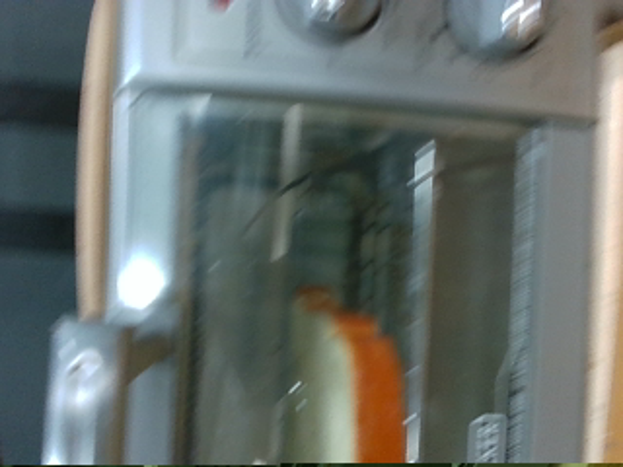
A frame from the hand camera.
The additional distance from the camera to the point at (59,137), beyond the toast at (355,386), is 0.183 m.
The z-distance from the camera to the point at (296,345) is 0.268 m.
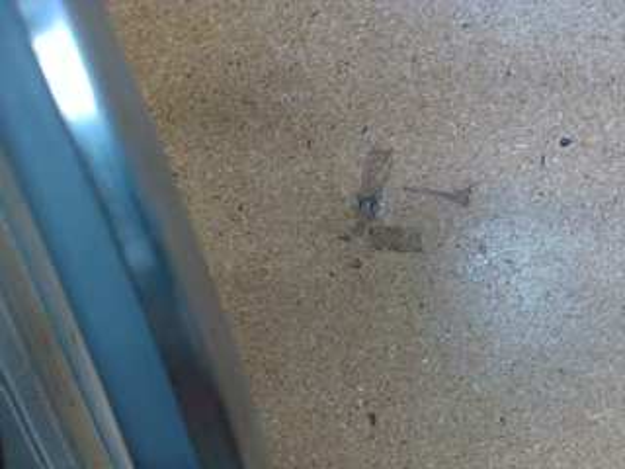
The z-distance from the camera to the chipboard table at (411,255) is 0.261 m.
